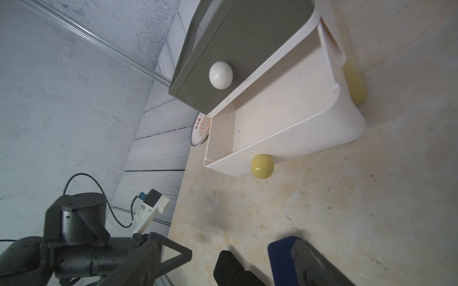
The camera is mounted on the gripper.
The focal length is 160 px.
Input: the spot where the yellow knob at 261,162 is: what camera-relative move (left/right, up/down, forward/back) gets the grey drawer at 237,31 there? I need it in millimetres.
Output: right: 29, then down: 128, then forward: 21
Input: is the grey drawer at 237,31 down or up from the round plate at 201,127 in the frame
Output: up
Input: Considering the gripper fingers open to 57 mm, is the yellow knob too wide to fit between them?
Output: No
